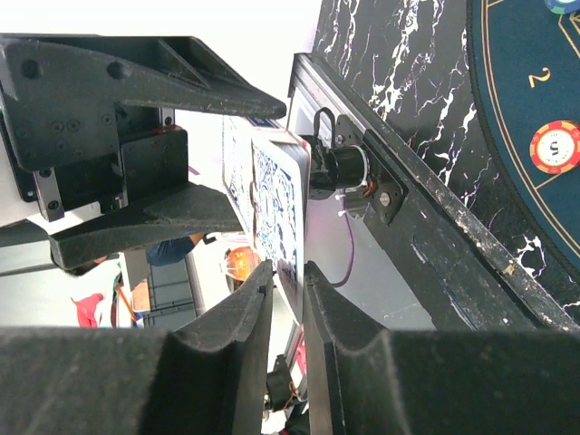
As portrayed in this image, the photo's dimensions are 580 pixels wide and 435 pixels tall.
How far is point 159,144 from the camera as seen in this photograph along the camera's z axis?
0.711 ft

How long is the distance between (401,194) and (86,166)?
0.38 metres

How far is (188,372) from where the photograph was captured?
38 mm

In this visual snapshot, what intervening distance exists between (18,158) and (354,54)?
483 mm

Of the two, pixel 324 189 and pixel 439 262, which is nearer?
pixel 439 262

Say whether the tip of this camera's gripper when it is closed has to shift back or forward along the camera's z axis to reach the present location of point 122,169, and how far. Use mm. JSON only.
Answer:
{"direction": "forward", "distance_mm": 58}

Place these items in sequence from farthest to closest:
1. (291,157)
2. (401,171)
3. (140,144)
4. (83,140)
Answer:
(401,171), (140,144), (83,140), (291,157)

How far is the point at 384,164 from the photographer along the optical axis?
0.50 m

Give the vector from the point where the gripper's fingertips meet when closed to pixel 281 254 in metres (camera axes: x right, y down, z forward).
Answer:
(-0.002, -0.006, 0.004)

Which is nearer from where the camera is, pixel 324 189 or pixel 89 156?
pixel 89 156

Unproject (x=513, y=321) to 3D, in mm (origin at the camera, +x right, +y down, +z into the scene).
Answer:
(223, 100, 351)

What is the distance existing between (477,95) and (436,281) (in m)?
0.22

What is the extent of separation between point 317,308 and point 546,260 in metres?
0.30

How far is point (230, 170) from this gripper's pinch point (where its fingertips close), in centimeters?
9.0

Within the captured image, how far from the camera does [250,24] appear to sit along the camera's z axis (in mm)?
642

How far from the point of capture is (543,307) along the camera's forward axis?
0.32 metres

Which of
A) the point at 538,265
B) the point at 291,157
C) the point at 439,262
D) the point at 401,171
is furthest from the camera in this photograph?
the point at 401,171

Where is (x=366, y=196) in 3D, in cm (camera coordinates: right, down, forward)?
(11.7, -3.8, 54.9)

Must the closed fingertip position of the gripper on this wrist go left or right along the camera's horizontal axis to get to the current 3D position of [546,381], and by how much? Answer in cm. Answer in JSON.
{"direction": "right", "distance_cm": 2.4}

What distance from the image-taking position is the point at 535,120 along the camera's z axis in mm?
292

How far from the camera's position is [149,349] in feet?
0.11

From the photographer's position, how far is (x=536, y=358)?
0.03 meters

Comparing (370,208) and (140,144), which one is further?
(370,208)

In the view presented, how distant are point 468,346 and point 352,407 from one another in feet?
0.07

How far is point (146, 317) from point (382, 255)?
7.340 feet

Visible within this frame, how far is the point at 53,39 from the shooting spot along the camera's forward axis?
153mm

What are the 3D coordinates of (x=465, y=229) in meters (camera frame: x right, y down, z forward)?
(0.194, 0.009, 0.392)
